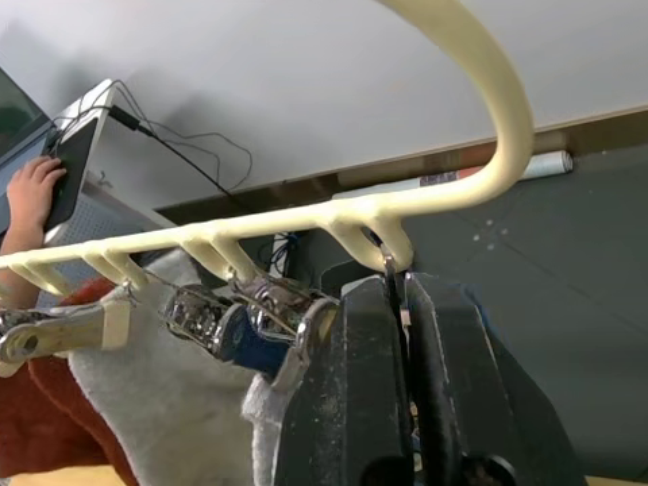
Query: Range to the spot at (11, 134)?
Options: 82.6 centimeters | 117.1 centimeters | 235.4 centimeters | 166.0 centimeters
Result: 117.1 centimeters
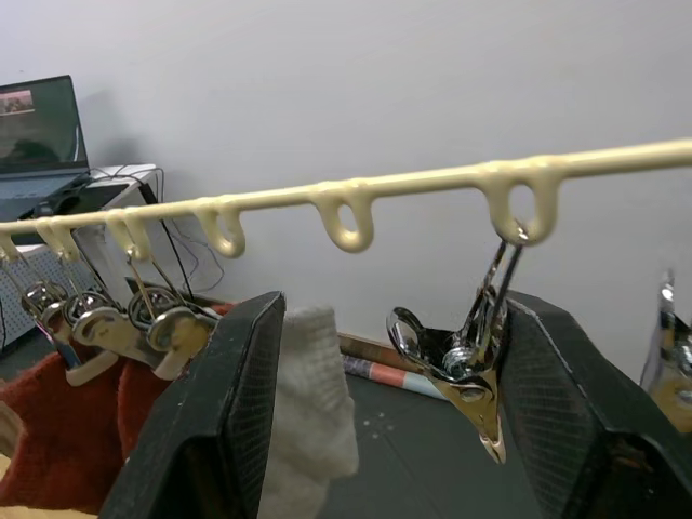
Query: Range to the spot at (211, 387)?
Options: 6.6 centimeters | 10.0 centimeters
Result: 6.6 centimeters
